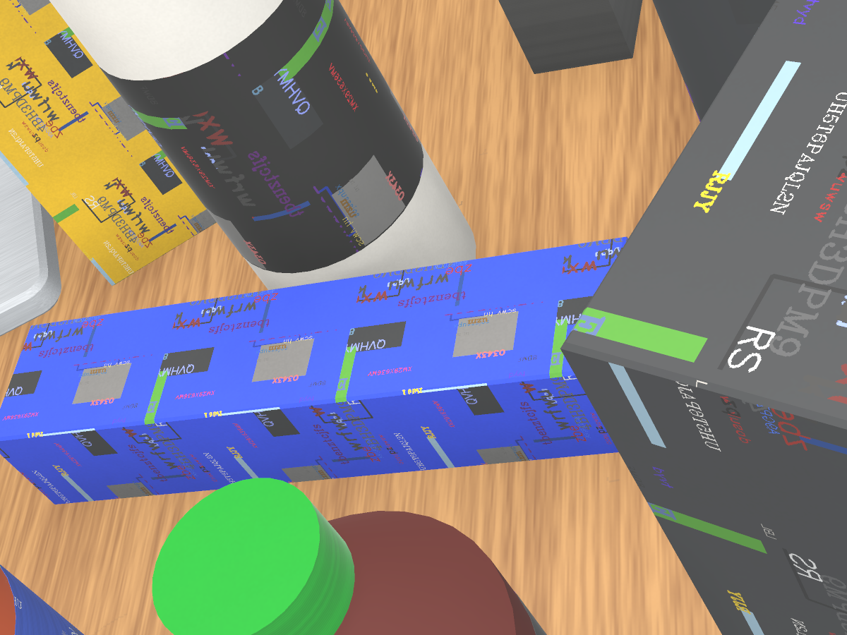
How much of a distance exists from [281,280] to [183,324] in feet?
0.10

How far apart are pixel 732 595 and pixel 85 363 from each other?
239 mm

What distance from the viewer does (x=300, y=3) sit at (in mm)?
379

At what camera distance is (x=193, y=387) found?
422mm

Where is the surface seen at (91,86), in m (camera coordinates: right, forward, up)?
(-0.099, 0.471, 0.069)

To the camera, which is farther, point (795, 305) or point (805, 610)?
point (805, 610)

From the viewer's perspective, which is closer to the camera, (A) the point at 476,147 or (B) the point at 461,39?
(A) the point at 476,147

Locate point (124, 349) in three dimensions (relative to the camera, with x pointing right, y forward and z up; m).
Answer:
(-0.084, 0.443, -0.009)

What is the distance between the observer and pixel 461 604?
0.27 metres

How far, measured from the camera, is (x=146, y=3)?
0.36 m

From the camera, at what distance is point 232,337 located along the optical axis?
428 mm

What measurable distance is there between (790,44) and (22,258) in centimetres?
35.1

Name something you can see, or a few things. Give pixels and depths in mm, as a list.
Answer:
- box [312,381]: 406 mm

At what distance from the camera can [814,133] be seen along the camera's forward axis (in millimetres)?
222

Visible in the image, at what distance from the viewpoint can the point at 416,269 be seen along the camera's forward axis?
0.42 m

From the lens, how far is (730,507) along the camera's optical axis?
23.1 cm

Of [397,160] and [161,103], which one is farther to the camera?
[397,160]

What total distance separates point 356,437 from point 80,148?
0.461 feet
